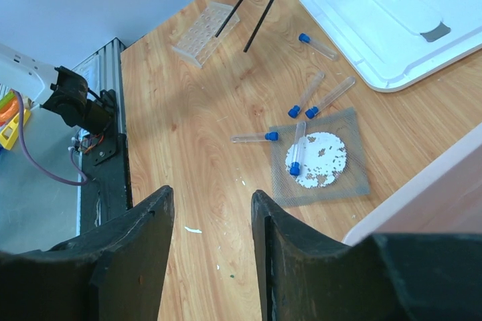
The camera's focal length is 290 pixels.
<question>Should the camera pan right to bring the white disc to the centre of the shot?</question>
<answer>Yes.</answer>
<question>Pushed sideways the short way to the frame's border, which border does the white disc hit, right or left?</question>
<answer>Right.</answer>
